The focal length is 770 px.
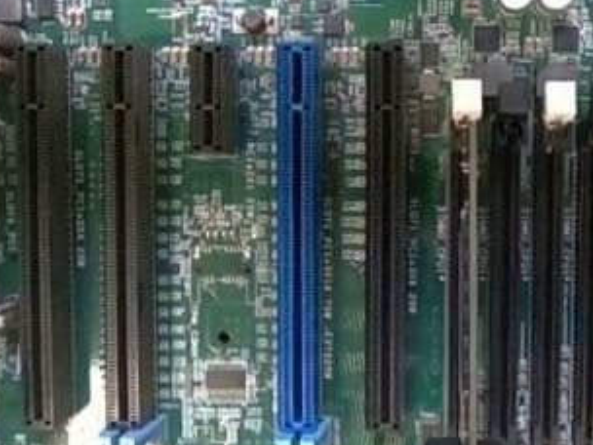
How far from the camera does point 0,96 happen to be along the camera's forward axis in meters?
0.197

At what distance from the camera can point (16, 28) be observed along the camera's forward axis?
7.70 inches

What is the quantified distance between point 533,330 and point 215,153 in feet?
0.285

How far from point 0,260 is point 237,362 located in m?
0.063

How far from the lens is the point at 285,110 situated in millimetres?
181

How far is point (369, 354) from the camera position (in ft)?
0.604

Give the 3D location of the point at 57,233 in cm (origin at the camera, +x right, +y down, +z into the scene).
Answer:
(-5.6, 0.3, 19.3)

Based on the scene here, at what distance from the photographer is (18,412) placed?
0.201 meters

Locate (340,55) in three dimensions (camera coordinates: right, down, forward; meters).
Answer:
(0.011, -0.040, 0.186)

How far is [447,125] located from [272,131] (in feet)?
0.139

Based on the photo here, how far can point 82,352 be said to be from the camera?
19.7 cm

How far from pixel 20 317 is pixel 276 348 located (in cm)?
6.0

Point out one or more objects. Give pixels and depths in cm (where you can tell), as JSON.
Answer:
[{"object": "ram", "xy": [471, 317]}, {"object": "white end clip", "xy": [465, 102], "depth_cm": 16.3}]

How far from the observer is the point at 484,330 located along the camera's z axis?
18.1cm

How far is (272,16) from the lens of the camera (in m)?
0.188
